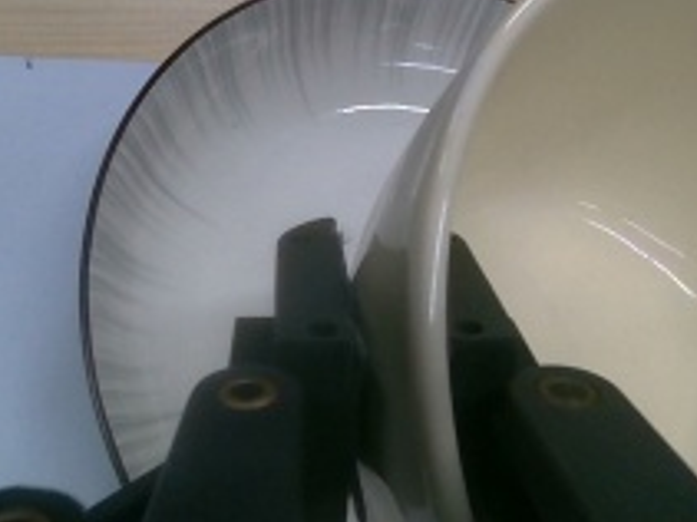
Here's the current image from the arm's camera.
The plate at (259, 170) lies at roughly 0.18 m from the camera.
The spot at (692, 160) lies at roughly 0.12 m from the camera.
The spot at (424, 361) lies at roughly 0.07 m from the camera.
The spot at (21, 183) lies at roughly 0.16 m from the camera.
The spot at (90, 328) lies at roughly 0.13 m from the camera.
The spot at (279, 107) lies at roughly 0.19 m from the camera.
